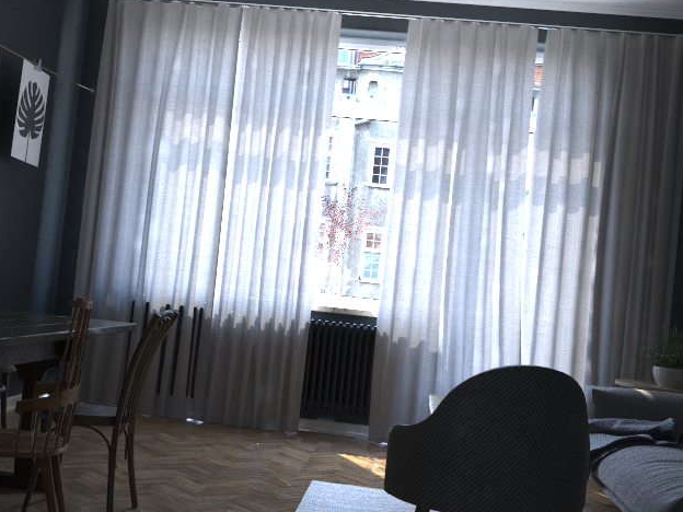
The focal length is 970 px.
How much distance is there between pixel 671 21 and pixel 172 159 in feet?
11.2

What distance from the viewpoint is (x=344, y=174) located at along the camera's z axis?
6.74 metres

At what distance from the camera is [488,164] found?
20.6 feet

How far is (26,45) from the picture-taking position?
18.9ft

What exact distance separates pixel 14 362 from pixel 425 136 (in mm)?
3452

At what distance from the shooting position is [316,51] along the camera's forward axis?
6.41 metres

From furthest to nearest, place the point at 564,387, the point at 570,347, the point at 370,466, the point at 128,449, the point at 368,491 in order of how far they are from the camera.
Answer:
1. the point at 570,347
2. the point at 370,466
3. the point at 368,491
4. the point at 128,449
5. the point at 564,387

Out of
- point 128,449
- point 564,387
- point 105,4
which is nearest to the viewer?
point 564,387

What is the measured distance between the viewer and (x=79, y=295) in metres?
6.45

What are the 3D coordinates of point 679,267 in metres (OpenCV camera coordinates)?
(2.18, 0.07, 6.34)

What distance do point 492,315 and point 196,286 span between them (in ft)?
6.36

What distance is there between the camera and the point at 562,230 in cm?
623

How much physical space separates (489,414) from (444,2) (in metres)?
4.31

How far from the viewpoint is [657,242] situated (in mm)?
6145

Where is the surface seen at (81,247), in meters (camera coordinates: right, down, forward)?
(-1.74, -0.06, 6.45)

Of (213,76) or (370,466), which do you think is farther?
(213,76)

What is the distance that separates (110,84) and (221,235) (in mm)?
1280

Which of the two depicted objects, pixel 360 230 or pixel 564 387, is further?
pixel 360 230

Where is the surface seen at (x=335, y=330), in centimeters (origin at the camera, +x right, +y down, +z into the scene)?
(-4, 49, 638)

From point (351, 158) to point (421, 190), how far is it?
693mm

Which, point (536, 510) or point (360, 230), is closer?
point (536, 510)

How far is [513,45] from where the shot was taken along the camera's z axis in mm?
6304

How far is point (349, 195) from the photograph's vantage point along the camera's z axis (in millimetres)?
6733
